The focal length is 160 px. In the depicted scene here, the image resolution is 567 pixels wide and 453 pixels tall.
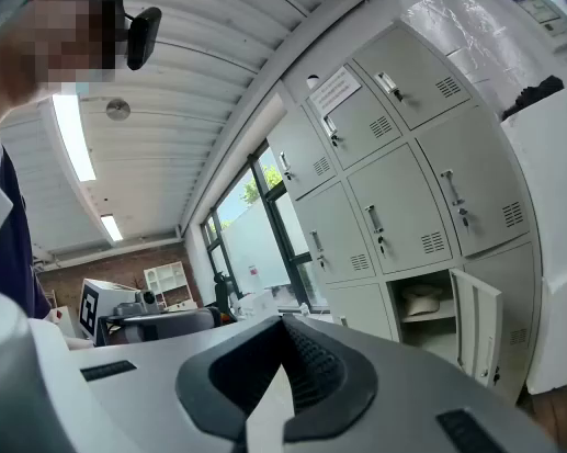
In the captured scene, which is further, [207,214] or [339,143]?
[207,214]

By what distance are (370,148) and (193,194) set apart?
10.223 feet

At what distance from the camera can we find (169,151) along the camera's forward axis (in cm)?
182.9

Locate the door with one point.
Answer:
(477, 328)

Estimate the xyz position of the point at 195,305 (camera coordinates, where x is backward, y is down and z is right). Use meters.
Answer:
(-3.501, 1.908, -2.139)

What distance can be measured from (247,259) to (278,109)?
1633 millimetres

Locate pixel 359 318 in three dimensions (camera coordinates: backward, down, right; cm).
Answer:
(-65.5, 41.9, 34.7)

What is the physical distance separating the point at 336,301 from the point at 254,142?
195.0 centimetres

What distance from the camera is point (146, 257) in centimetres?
330.3

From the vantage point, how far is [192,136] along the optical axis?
179.2 cm

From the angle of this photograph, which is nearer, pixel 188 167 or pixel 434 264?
pixel 434 264

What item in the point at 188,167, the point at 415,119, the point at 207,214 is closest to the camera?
the point at 415,119

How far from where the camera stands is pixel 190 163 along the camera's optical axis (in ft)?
7.334

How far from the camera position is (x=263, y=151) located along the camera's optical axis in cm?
205.7

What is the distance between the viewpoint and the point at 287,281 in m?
2.015

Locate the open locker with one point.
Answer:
(431, 330)

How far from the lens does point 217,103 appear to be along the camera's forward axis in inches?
59.36

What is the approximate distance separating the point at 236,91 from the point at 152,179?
5.858 feet

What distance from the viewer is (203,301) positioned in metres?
3.705
